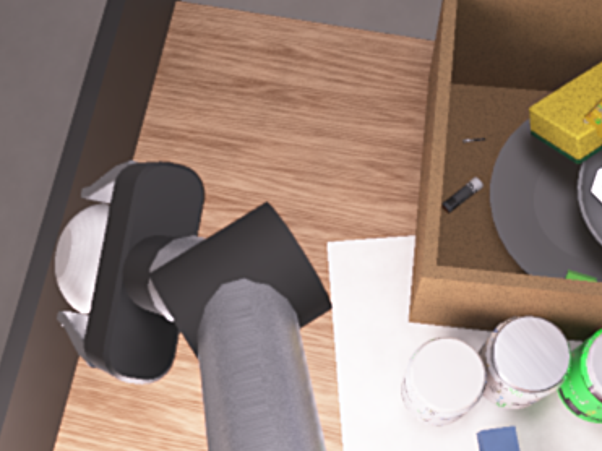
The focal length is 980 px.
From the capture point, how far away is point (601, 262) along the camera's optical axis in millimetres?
1090

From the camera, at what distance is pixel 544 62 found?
3.553 ft

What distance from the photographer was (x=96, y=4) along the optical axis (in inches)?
77.92

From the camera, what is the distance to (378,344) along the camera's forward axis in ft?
3.55

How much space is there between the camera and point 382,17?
1.94 metres

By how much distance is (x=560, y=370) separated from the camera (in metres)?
0.94

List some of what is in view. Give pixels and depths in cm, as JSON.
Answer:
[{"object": "jar", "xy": [443, 382], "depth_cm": 93.4}]

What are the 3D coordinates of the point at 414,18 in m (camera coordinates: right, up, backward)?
(0.222, 0.408, -1.934)

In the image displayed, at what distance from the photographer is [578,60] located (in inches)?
42.15

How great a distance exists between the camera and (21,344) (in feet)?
3.02
